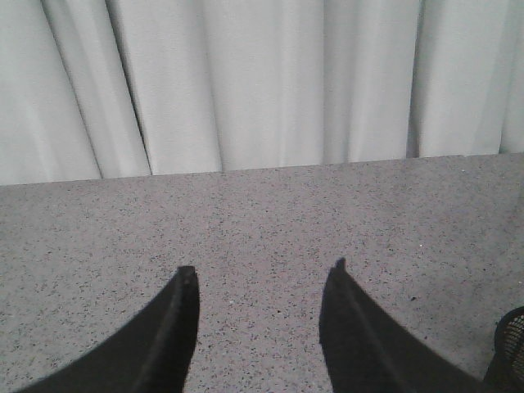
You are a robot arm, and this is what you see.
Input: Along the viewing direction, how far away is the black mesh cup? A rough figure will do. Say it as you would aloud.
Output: Two hundred forty-one millimetres.
